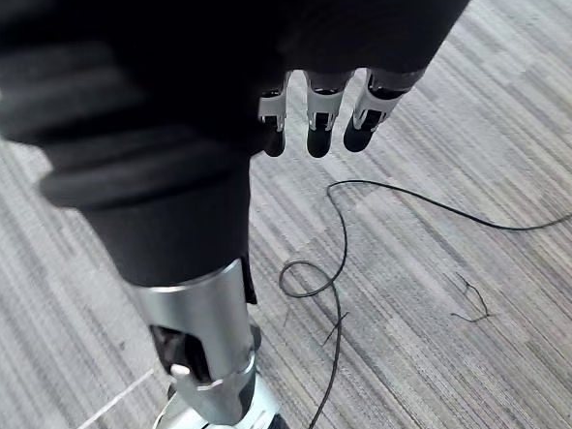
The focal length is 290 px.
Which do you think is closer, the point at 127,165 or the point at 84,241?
the point at 127,165

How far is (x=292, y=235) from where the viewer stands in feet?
2.10

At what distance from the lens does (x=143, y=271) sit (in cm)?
8.5

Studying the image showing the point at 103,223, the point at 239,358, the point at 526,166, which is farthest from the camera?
the point at 526,166

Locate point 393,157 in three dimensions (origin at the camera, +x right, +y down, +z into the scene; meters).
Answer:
(0.251, -0.134, 0.707)

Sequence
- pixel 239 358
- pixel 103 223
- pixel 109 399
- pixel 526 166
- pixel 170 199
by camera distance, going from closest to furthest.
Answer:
pixel 170 199
pixel 103 223
pixel 239 358
pixel 109 399
pixel 526 166

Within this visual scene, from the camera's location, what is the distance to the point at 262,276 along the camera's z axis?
0.61m

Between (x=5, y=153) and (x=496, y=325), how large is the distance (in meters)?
1.16

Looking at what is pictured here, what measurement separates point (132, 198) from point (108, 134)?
19 mm

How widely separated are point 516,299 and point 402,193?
312mm

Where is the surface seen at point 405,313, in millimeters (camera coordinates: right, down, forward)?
(237, 198, 594)

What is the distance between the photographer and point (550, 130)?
0.75 meters

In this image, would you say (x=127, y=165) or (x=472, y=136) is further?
(x=472, y=136)

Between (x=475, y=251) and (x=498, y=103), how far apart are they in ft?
1.31

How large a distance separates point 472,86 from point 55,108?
93.3cm

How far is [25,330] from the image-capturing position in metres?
0.54

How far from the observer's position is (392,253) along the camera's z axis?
0.63 metres

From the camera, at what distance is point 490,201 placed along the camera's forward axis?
0.68m

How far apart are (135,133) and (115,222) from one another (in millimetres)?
33

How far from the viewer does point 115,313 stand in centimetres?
56.2

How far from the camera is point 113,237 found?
102mm

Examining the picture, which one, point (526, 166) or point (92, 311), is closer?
point (92, 311)

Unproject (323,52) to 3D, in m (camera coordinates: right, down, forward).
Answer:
(0.008, -0.034, 0.063)
